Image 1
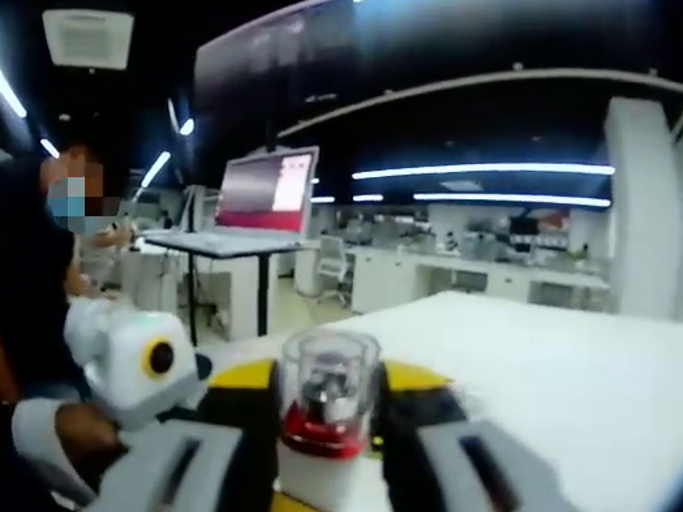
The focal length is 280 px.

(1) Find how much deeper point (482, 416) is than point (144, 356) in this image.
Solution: About 15.5 cm
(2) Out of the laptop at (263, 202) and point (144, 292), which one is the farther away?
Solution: Point (144, 292)
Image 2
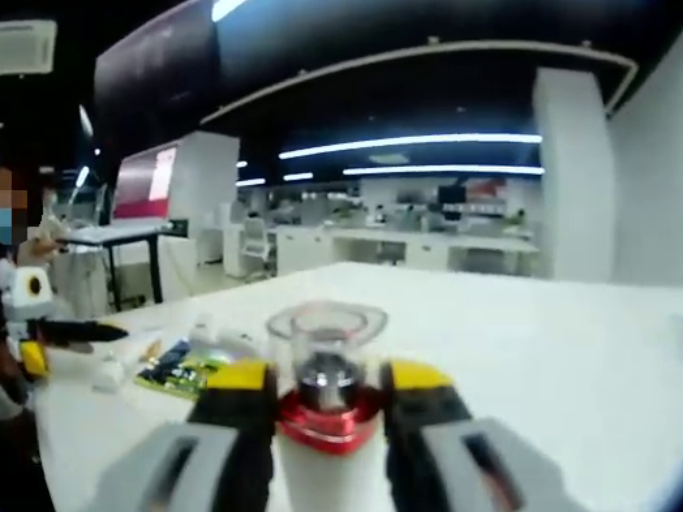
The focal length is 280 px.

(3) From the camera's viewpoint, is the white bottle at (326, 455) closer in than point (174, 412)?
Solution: Yes
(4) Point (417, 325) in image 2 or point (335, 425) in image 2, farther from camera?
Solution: Point (417, 325) in image 2
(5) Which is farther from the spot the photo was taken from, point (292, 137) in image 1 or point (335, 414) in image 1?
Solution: Point (292, 137) in image 1
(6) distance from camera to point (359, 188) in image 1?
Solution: About 525.1 cm
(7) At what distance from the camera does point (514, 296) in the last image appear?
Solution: About 66.1 cm
